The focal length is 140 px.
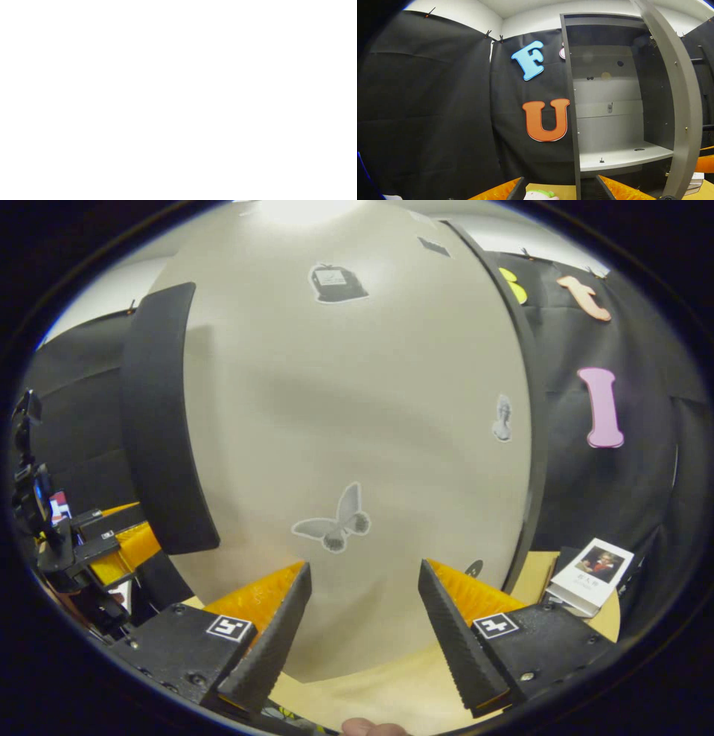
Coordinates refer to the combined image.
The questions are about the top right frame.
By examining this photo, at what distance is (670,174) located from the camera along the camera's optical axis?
0.716 ft

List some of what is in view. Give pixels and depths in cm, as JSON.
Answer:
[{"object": "cabinet", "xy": [610, 134], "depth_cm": 54.8}]

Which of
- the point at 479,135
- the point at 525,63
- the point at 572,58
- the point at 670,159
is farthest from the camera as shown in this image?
the point at 525,63

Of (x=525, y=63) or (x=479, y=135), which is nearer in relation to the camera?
(x=479, y=135)

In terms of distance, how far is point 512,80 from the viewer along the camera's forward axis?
0.95 m

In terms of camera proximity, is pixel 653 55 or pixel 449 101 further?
pixel 449 101

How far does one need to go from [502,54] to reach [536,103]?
0.55 meters

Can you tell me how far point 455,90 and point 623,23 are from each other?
92.8 centimetres

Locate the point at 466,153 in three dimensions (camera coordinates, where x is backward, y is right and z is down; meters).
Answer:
(-0.701, -0.435, 0.336)

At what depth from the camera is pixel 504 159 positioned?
848 millimetres

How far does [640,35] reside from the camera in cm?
42.3

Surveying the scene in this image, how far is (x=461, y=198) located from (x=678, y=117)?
1.15 metres

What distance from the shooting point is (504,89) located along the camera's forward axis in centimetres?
95.3

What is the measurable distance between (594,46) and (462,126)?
896 millimetres

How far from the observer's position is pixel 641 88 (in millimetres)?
522

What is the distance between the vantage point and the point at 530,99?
0.88 metres

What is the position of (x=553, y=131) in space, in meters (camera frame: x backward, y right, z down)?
(-0.776, 0.099, 0.210)

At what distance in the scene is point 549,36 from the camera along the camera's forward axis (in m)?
0.97
